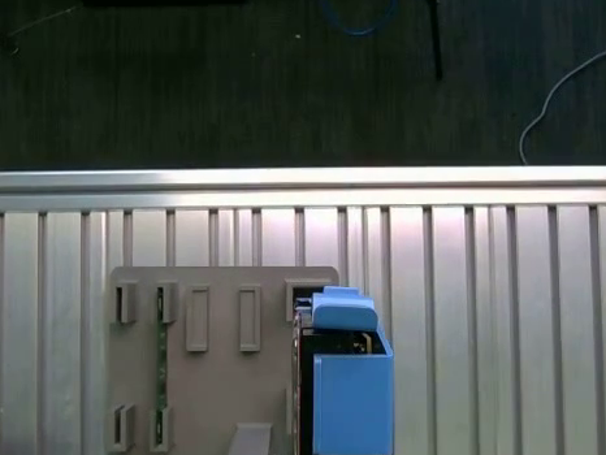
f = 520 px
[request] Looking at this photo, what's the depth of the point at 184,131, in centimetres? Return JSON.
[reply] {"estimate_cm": 131.1}
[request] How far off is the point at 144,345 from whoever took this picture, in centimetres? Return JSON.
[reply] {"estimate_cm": 45.5}
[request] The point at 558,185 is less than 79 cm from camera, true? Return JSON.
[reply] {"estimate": true}
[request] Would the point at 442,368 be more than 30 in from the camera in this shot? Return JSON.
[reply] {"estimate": false}
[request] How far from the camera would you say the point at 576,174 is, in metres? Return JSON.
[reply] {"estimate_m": 0.490}
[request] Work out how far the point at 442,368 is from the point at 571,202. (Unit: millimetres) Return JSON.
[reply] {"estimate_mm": 200}
